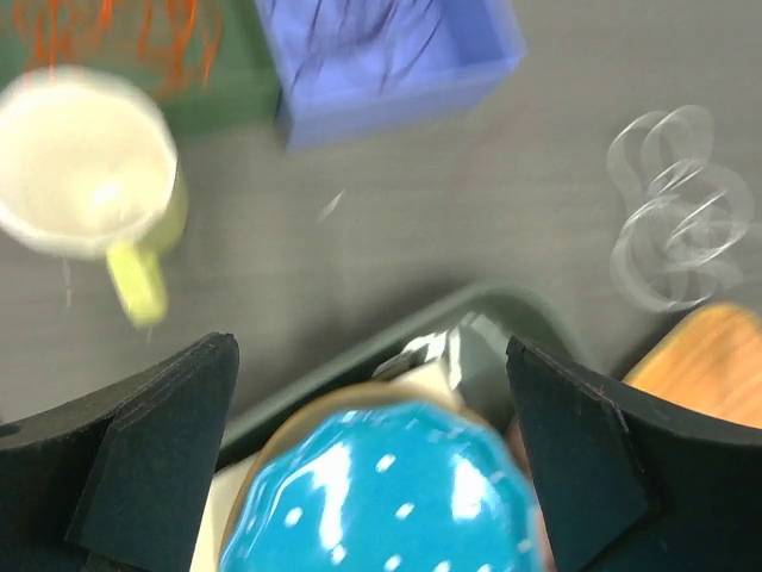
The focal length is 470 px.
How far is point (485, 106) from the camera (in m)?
0.41
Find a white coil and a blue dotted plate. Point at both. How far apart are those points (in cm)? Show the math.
White coil: pixel (688, 205), depth ≈ 46.3 cm
Blue dotted plate: pixel (408, 487), depth ≈ 29.3 cm
Difference in the image plane ≈ 35.7 cm
Depth difference = 46.3 − 29.3 = 17.0 cm
Total distance = √(difference in the image plane² + depth difference²) = √(35.7² + 17.0²) = 39.5 cm
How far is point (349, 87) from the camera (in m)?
0.37
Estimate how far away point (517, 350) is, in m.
0.14
